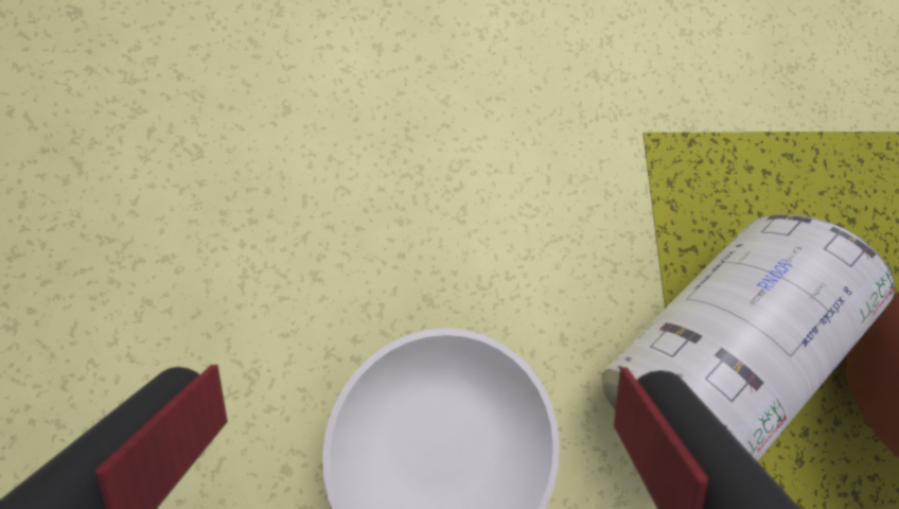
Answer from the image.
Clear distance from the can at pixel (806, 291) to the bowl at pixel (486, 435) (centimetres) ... 3
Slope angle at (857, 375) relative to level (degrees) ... 56
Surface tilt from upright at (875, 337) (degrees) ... 20
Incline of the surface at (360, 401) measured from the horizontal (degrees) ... 51
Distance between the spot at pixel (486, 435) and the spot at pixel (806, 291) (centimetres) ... 15
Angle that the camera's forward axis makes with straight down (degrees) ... 11
